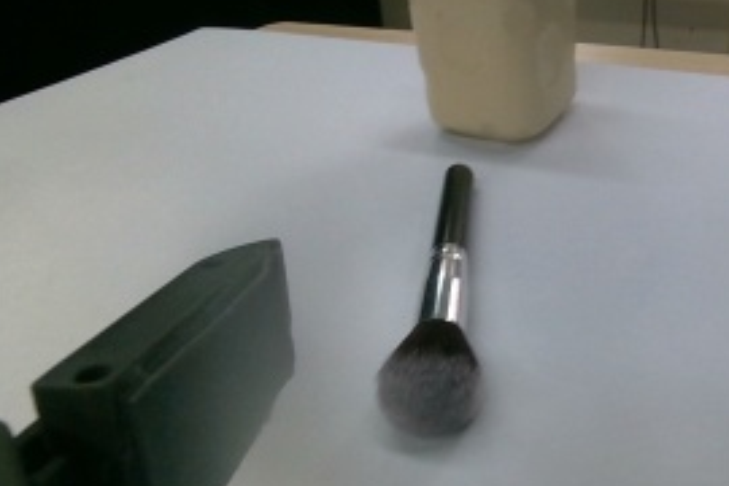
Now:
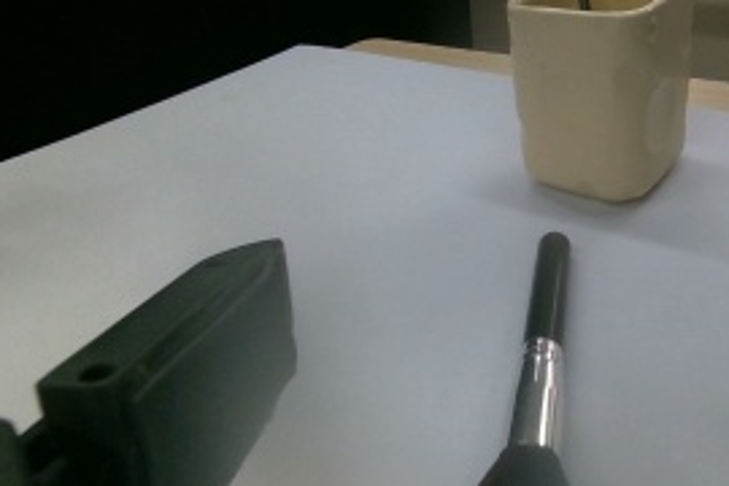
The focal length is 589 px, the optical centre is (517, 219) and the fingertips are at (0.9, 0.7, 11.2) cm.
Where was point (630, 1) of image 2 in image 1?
out of view
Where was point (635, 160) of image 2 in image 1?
[529, 99]
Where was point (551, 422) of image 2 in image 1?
[457, 307]
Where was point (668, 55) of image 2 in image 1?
out of view
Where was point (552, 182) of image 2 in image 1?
[456, 127]
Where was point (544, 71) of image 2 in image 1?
[440, 19]
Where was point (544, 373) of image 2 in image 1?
[450, 270]
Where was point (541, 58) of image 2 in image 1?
[436, 7]
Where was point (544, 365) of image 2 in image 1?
[449, 263]
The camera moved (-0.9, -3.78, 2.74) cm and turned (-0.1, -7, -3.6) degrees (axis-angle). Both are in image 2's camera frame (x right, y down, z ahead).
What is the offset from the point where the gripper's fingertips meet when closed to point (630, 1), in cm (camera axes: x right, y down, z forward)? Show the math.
Same point in image 1: out of view, so can't triangulate
Estimated depth ≈ 33.9 cm
Right of the camera = (x - centre x) · depth / focal length = (630 - 517) · 33.9 / 589 = 6.5 cm
Down from the camera = (y - centre y) · depth / focal length = (1 - 219) · 33.9 / 589 = -12.5 cm
From the fingertips = (right, down, depth) - fingertips = (6.5, -12.5, 33.9) - (0.9, 0.7, 11.2) = (5.6, -13.2, 22.7) cm
Would the fingertips close on that exact spot? no
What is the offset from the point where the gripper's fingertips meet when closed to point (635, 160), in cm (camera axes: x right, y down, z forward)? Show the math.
Same point in image 1: (529, 99)
Lens distortion: small
Without the rotation = (529, 99) rotated by (0.1, 7, 3.6) degrees = (609, 100)
Parallax in y = 100 - 160 = -60 px
Pixels from centre = 100 - 219 = -119 px
Depth = (focal length · move down - pixels from centre · move ahead) / parallax = (589 · (-3.78) - (-119) · 2.74) / (-60) = (-2226.42 - (-326.06)) / (-60) = -1900.36 / (-60) = 31.7 cm
Right of the camera = (x - centre x) · depth / focal length = (635 - 517) · 31.7 / 589 = 6.4 cm
Down from the camera = (y - centre y) · depth / focal length = (160 - 219) · 31.7 / 589 = -3.2 cm
From the fingertips = (right, down, depth) - fingertips = (6.4, -3.2, 31.7) - (0.9, 0.7, 11.2) = (5.5, -3.9, 20.5) cm
Would the fingertips close on that exact spot? no
